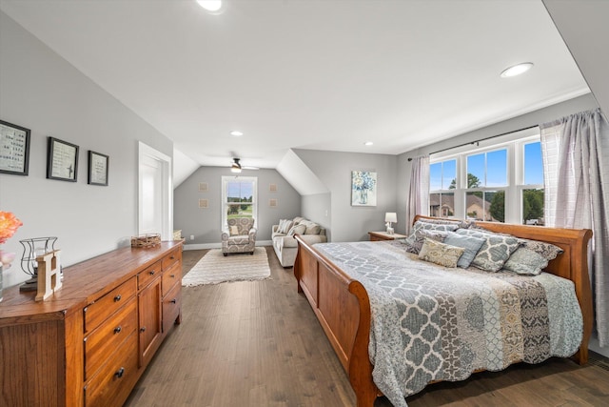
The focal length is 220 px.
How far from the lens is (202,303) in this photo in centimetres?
296

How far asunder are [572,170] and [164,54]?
366cm

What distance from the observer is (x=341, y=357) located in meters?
1.73

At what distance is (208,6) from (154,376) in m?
2.57

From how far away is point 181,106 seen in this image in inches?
92.6

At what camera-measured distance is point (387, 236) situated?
12.8 feet

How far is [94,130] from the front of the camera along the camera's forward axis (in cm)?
188

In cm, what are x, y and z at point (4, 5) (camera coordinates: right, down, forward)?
(-157, -103, 113)

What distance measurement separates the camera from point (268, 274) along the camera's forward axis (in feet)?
13.4

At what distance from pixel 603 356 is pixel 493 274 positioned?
4.01 feet

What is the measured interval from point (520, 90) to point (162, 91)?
335 cm

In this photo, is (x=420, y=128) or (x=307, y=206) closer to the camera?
(x=420, y=128)

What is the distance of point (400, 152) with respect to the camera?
14.9 feet

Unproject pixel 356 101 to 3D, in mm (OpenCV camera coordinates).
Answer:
(540, -1061, 2266)

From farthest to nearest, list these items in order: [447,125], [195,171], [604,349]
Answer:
[195,171] → [447,125] → [604,349]

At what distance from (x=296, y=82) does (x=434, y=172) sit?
3.19 m

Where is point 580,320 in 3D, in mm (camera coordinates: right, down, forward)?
(2276, 964, 1791)

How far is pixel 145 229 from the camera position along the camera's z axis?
2943 millimetres

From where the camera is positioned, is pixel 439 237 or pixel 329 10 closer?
pixel 329 10

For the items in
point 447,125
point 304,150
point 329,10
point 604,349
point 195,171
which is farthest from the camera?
point 195,171

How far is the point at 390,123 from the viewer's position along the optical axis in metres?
2.92

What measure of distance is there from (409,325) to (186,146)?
4.35 metres

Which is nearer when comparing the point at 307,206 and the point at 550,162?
the point at 550,162
